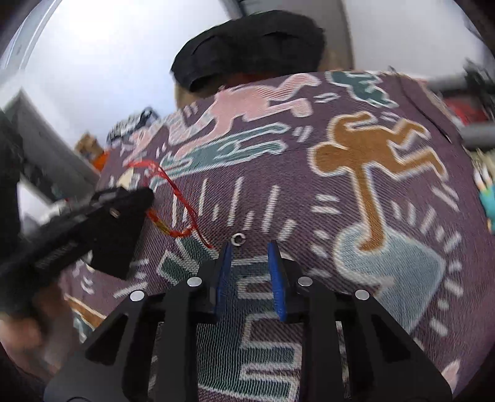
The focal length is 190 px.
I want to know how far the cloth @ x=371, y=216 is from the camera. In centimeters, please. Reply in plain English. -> About 14.5 cm from the camera.
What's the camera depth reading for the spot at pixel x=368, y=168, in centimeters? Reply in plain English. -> Looks like 17.1 cm.
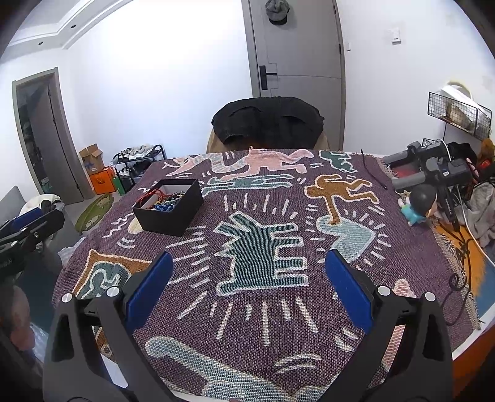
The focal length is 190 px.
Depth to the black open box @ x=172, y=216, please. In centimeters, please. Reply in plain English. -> It's about 31.4 cm away.
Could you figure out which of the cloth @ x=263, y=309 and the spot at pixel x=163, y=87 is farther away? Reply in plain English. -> The spot at pixel x=163, y=87 is more distant.
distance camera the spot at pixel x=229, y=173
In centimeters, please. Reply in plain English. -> The spot at pixel x=229, y=173 sits about 53.1 cm away.
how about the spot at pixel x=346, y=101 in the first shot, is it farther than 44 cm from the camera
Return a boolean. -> false
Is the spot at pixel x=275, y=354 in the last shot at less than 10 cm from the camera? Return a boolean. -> false
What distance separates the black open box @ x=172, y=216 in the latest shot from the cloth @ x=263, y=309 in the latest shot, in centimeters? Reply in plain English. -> Roughly 21.1 cm.
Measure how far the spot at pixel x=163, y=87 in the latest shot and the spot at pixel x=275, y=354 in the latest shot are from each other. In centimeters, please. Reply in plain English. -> Roughly 206.9 cm in a straight line.
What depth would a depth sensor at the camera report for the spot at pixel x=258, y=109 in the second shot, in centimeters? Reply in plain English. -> About 74.2 cm.
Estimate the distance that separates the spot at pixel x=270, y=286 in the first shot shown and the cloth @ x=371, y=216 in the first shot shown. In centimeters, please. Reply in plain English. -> Close to 10.9 cm.
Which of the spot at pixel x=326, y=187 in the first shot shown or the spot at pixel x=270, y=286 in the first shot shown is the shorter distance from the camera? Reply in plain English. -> The spot at pixel x=270, y=286 in the first shot shown is nearer.
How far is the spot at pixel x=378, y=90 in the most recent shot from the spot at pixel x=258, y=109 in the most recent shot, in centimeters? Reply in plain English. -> roughly 91.9 cm
